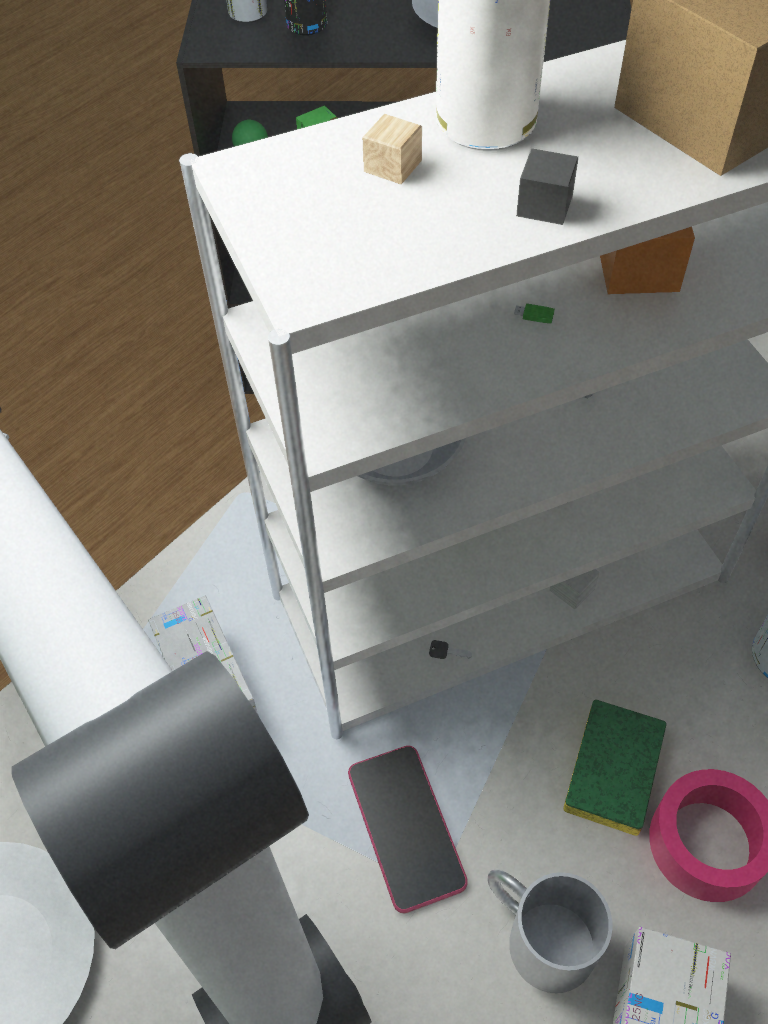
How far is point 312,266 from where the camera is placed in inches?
24.53

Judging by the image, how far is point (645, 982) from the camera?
844mm

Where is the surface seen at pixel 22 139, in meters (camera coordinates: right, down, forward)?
(-0.998, -1.028, 2.921)

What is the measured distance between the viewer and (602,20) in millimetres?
1752

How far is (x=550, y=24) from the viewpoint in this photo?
68.83 inches

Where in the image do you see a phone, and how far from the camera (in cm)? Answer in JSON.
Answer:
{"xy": [407, 829], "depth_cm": 98.4}

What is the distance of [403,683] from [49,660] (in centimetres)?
57.8

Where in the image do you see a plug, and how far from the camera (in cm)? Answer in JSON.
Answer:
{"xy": [535, 313], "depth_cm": 77.8}

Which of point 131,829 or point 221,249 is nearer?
point 131,829

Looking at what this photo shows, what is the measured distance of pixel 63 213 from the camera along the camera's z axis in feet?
8.985

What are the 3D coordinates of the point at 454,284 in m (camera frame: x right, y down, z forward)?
(0.041, -0.132, 0.616)

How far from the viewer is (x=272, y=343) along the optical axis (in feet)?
1.930

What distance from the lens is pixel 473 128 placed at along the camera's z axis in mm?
665

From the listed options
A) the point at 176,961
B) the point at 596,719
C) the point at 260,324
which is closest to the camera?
the point at 260,324

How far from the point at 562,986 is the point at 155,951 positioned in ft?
1.165

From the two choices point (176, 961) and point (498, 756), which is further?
point (498, 756)

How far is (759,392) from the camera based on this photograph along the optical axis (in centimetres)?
91.3

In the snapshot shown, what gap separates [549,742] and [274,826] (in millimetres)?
616

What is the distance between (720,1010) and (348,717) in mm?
411
